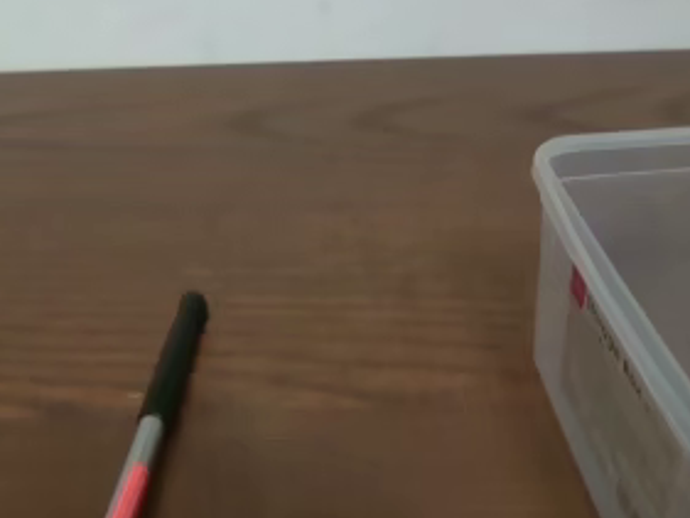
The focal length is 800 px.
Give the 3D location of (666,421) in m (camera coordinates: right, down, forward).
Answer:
(0.078, 0.039, 0.201)

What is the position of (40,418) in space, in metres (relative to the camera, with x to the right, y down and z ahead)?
(-0.125, 0.065, 0.327)

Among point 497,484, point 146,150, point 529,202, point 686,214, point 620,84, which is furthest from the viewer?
point 620,84

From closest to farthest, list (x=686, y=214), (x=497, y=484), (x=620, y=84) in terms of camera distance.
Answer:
(x=497, y=484)
(x=686, y=214)
(x=620, y=84)

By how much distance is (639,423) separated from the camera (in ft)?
0.769

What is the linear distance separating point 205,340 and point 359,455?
0.092 m

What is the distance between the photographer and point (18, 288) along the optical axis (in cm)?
39.2

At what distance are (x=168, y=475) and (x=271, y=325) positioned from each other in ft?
0.293

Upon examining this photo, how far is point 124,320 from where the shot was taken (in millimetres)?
374

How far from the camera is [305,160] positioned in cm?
48.7

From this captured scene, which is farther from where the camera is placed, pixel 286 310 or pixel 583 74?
pixel 583 74

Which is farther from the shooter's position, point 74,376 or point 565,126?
point 565,126

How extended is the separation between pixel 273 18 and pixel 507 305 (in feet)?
0.986

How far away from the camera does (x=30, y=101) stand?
55.4 centimetres

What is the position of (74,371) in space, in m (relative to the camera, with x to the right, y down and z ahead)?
(-0.118, 0.049, 0.349)

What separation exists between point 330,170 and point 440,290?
0.406 feet

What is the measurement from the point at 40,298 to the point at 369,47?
0.314 m

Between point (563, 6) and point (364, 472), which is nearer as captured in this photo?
point (364, 472)

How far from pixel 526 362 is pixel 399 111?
0.238 metres

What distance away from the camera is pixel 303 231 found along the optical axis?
16.85 inches

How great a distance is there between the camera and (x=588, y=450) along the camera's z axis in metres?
0.297

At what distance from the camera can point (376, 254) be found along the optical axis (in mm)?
414

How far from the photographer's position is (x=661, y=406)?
20.2cm
